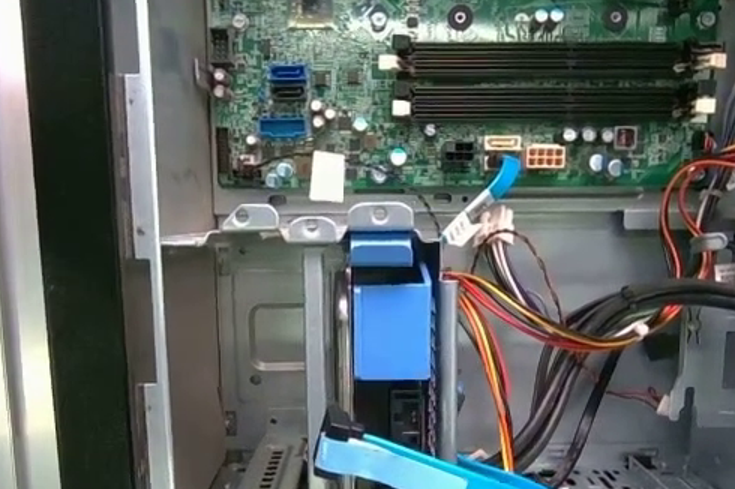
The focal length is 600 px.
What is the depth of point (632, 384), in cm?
33.3
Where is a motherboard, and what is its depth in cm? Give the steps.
Position in the image: (419, 57)
Opposite edges: (209, 61), (716, 61)
Apparent span = 716 - 209 = 507 px
Real span: about 24.2 cm
Depth = focal length * real span / apparent span = 600 * 24.2 / 507 = 28.6 cm
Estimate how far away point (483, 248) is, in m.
0.31
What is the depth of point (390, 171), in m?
0.30
